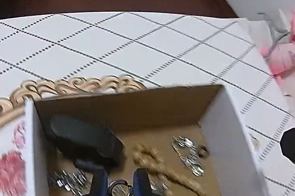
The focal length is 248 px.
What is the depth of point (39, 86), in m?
0.28
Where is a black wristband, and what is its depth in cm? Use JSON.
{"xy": [84, 140], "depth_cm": 19.6}
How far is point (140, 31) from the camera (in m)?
0.35
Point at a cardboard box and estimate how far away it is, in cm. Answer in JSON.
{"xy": [241, 144], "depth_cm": 19.9}
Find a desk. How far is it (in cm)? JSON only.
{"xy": [76, 48], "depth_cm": 31.8}
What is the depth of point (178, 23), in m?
0.37
